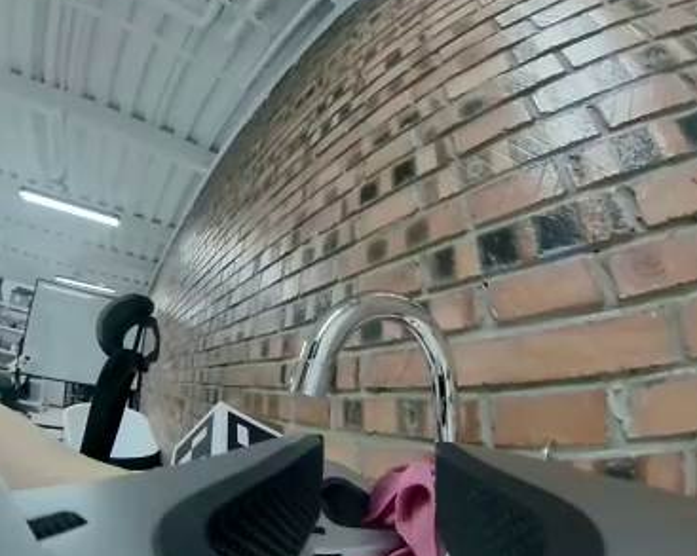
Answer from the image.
Measured in 3D, the distance from pixel column 145, row 399 to pixel column 620, row 431 is 3180 mm.
Pixel column 124, row 234 has a depth from the camera of 3277 mm.
Looking at pixel column 304, row 490 and the faucet at pixel column 376, row 308, what sits nearer the lens is pixel column 304, row 490.
Comparing how far pixel column 331, row 148 and pixel column 620, row 431 are from the camera, the farther is pixel column 331, row 148.
Looking through the camera, pixel column 143, row 207 is about 2882 mm away.
The distance from the camera to pixel column 263, row 348 is 647 mm.
The faucet at pixel column 376, row 308 lies at a distance from pixel column 304, row 490 of about 130 mm.
The depth of pixel column 145, row 399 is 2292 mm.
